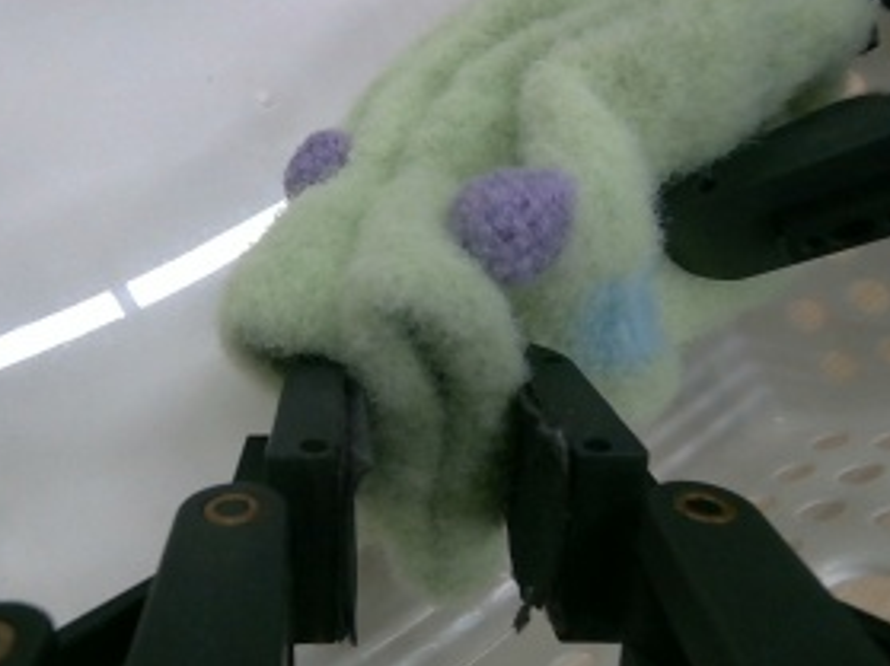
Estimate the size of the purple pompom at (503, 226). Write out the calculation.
Physical size ≈ 1.5 cm
Edge pixels: (454, 226), (569, 226)
Apparent size = 569 - 454 = 115 px
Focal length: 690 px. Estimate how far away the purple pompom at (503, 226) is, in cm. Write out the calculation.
Depth = focal length · physical size / apparent size = 690 · 1.5 / 115 = 9.0 cm
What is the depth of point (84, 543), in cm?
13.1
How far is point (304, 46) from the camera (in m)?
0.166
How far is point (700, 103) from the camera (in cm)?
9.0
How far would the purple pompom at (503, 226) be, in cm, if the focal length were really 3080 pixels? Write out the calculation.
Depth = focal length · physical size / apparent size = 3080 · 1.5 / 115 = 40.2 cm
